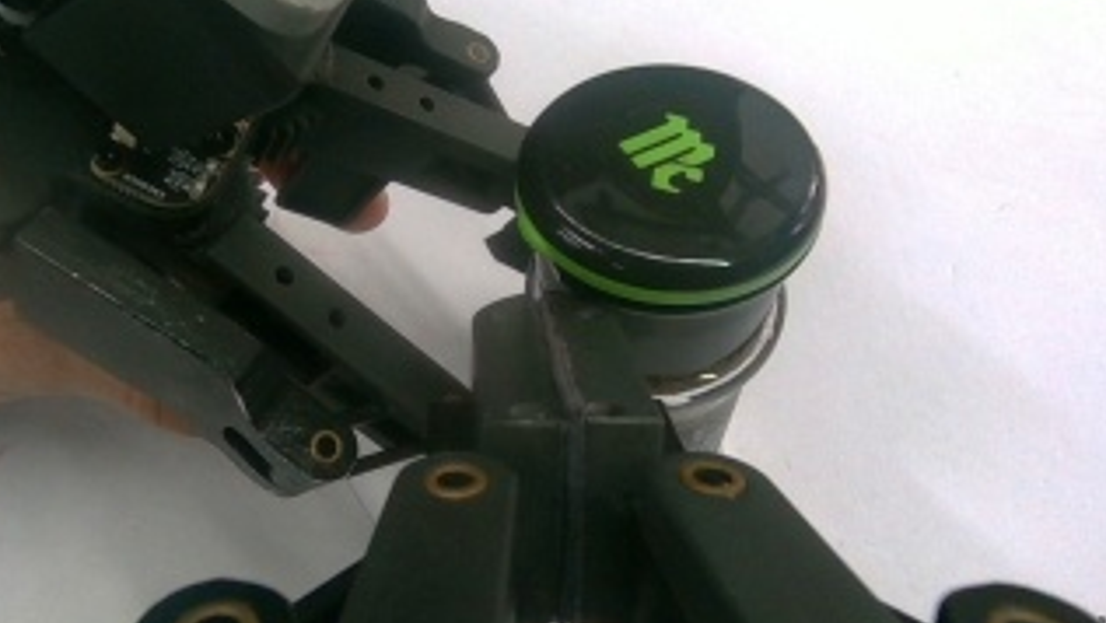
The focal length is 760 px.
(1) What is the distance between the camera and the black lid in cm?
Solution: 10.1
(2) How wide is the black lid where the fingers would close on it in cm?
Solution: 4.0
